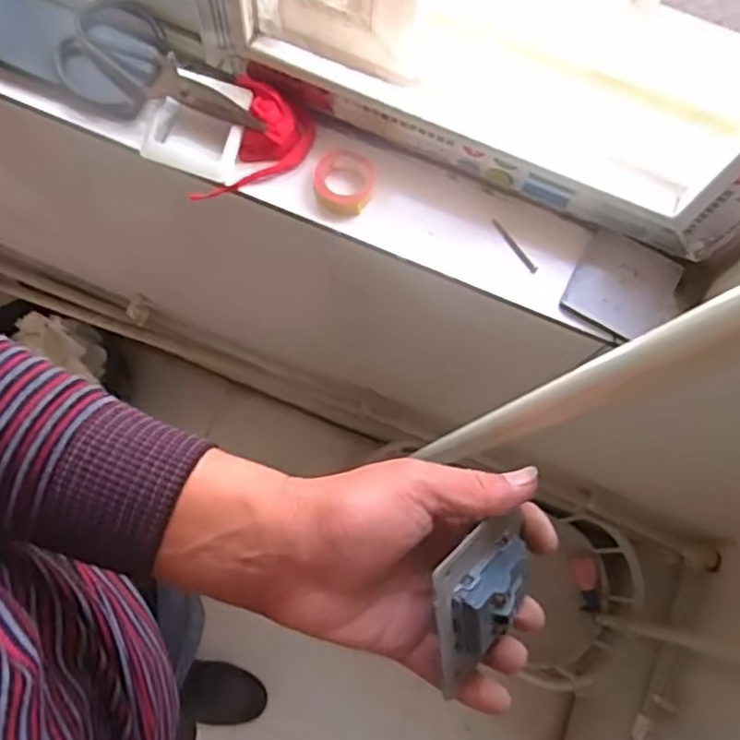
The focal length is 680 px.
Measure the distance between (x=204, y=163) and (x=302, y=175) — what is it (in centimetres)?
8.9

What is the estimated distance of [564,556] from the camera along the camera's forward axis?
147.9 centimetres

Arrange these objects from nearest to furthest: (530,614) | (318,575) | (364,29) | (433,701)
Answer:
(318,575) → (530,614) → (364,29) → (433,701)

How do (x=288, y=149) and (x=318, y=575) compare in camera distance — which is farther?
(x=288, y=149)

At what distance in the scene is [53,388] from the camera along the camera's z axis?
1.084ft

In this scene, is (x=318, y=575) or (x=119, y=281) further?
(x=119, y=281)

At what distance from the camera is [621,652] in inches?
47.45

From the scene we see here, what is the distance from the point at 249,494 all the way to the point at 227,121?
41.4 centimetres

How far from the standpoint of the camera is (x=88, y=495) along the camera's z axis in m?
0.313

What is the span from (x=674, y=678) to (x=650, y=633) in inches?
2.98

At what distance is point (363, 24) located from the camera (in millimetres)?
611

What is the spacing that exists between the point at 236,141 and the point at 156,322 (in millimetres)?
628

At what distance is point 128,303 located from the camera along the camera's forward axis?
118.3 cm

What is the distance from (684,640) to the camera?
40.32 inches

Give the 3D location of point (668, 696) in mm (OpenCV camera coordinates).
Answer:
(456, 499, 1040)

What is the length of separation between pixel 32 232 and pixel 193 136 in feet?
2.112

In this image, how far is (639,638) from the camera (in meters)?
1.149

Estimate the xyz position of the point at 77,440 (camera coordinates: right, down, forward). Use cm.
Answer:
(-13.7, 3.3, 31.9)

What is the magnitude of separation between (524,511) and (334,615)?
118 millimetres

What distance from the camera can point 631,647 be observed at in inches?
46.67

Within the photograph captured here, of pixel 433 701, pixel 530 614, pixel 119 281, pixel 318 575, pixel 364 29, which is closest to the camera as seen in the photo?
pixel 318 575

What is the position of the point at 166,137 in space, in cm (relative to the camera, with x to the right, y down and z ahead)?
(-19.3, -22.0, 64.5)
